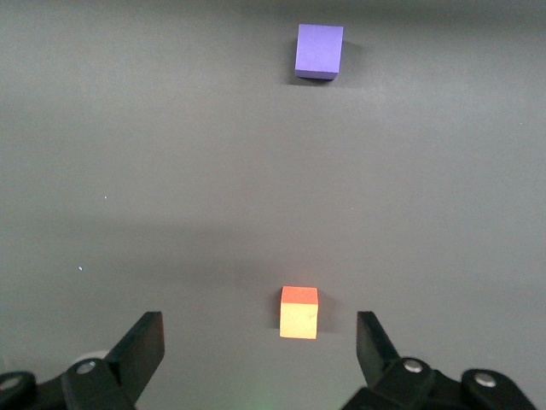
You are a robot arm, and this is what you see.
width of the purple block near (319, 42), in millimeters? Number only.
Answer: 59
